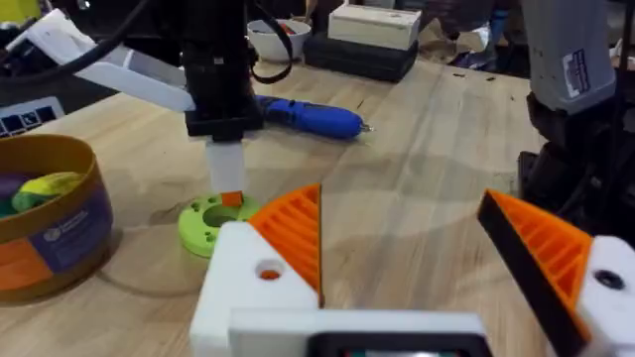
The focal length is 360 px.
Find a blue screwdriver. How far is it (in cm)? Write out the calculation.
Position in the image: (331, 122)
Endpoints: (311, 132), (316, 104)
Size in pixels = sqrt((316 - 311)**2 + (132 - 104)**2) = 28 px
Actual size ~ 4.5 cm
Depth = focal length * actual size / size in pixels = 360 * 4.5 / 28 = 57.9 cm
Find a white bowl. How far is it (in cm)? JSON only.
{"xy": [265, 41], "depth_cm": 79.9}
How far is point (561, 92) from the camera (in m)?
0.346
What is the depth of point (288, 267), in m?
0.132
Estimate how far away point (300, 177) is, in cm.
48.6
